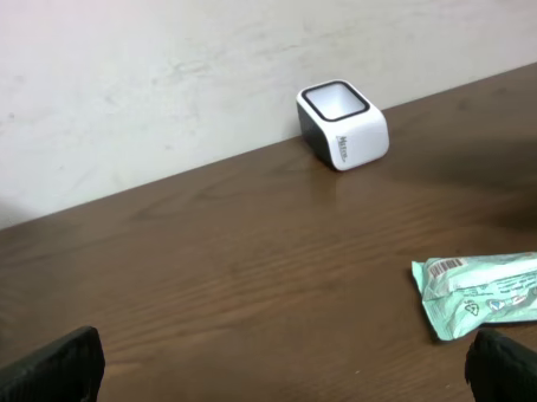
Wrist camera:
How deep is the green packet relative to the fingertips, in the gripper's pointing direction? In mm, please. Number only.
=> 158
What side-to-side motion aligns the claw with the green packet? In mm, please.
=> right by 178
